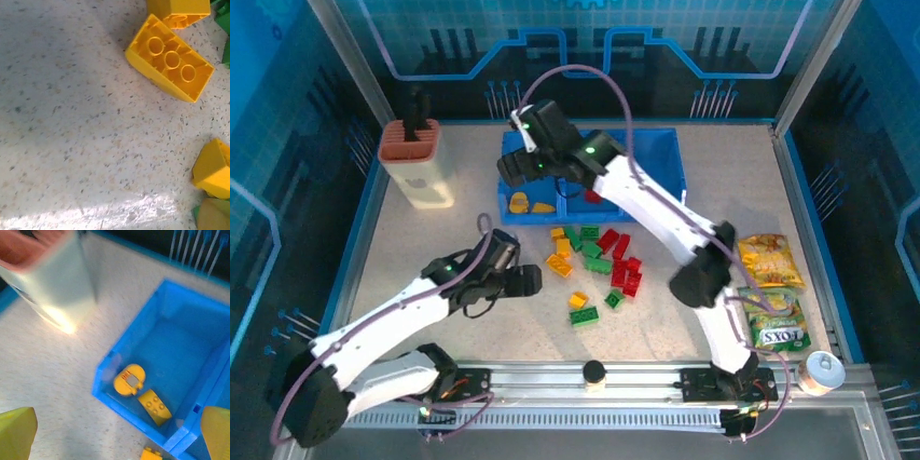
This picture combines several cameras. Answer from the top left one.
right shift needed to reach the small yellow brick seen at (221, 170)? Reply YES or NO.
YES
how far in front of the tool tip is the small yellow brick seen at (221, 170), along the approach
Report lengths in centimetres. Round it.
8
